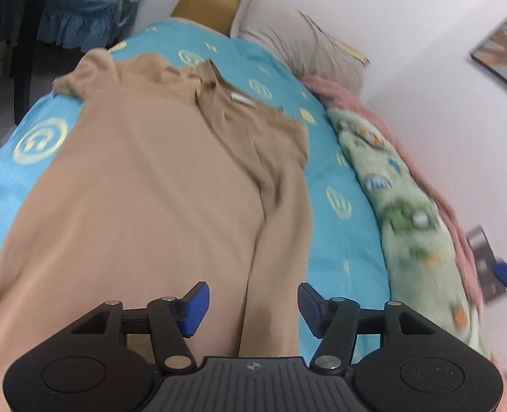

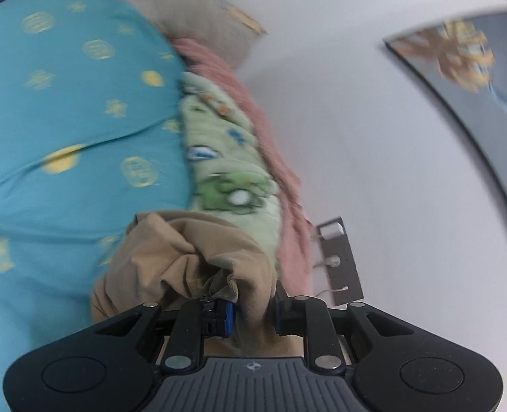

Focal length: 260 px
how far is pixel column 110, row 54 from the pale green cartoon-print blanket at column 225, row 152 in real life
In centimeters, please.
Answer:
44cm
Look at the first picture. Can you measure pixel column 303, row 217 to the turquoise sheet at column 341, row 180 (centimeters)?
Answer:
34cm
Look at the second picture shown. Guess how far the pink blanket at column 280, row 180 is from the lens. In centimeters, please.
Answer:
70cm
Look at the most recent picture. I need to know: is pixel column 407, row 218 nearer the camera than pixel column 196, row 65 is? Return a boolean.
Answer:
true
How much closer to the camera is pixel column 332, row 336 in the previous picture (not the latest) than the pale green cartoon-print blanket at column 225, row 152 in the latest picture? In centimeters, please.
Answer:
61cm
